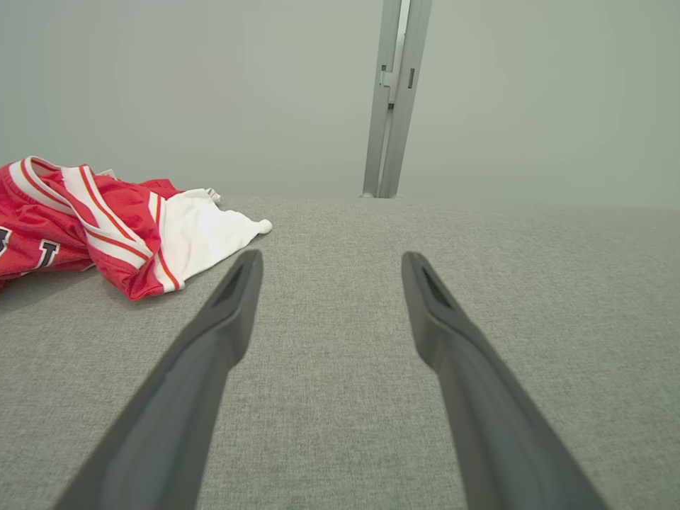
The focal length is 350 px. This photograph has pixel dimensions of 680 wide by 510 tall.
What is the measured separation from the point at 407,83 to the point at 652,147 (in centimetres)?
59.7

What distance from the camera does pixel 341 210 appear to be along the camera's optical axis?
0.416 meters

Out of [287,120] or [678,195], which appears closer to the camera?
[287,120]

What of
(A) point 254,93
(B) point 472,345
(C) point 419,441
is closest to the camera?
(B) point 472,345

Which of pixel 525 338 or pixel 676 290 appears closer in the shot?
pixel 525 338

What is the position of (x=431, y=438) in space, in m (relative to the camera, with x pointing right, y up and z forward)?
(0.050, -0.101, 0.194)

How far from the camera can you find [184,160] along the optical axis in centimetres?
70.1

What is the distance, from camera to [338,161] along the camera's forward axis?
28.99 inches

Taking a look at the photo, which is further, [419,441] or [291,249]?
[291,249]

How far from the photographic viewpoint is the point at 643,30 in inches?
25.09

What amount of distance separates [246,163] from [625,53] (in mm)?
782

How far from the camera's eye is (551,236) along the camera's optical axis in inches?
15.41

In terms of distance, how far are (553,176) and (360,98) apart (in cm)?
48.0

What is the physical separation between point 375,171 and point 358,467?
651 millimetres

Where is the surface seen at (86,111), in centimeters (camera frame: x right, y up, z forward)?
(-49.6, 28.1, 62.5)

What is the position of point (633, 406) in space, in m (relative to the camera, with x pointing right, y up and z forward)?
(0.185, -0.095, 0.221)

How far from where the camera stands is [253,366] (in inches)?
8.66

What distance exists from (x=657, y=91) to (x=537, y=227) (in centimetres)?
60.2

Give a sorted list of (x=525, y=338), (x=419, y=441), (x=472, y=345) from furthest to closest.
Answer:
1. (x=525, y=338)
2. (x=419, y=441)
3. (x=472, y=345)

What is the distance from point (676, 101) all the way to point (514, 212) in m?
0.625

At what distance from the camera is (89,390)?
0.197 m

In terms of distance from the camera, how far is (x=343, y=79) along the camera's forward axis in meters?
0.646

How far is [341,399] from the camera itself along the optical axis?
8.17 inches
